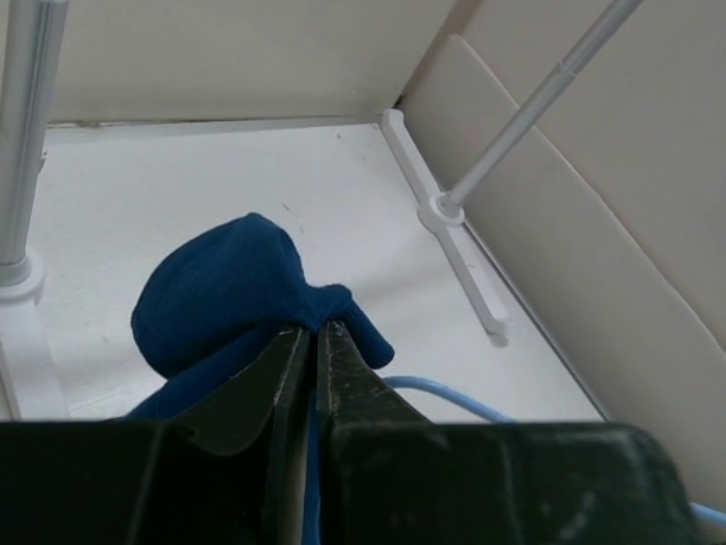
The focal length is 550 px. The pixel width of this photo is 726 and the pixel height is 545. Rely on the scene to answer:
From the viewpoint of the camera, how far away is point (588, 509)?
3.1 cm

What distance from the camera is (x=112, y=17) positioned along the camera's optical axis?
18.66 inches

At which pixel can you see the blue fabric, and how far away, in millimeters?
[222,294], 162 millimeters

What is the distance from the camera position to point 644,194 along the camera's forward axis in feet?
2.195

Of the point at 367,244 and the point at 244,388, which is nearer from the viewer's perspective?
the point at 244,388

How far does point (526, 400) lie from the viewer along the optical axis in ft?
2.098

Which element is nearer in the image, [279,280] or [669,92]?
[279,280]

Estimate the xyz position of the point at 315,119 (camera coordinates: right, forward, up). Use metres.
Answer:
(-0.066, 0.749, 0.212)

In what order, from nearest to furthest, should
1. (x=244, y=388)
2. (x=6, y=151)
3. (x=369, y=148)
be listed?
(x=244, y=388), (x=6, y=151), (x=369, y=148)

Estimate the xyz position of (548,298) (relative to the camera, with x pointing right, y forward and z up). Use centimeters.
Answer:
(25.9, 77.7, -3.7)

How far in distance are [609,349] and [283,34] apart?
57.0cm

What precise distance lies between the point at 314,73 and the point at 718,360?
23.46 inches

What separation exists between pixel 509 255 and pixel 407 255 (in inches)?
8.02

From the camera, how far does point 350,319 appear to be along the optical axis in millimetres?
150

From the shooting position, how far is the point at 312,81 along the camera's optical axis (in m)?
0.705

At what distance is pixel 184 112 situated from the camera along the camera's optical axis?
0.617 m

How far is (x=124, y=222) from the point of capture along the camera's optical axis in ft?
1.619

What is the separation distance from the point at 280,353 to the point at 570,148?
2.271 ft
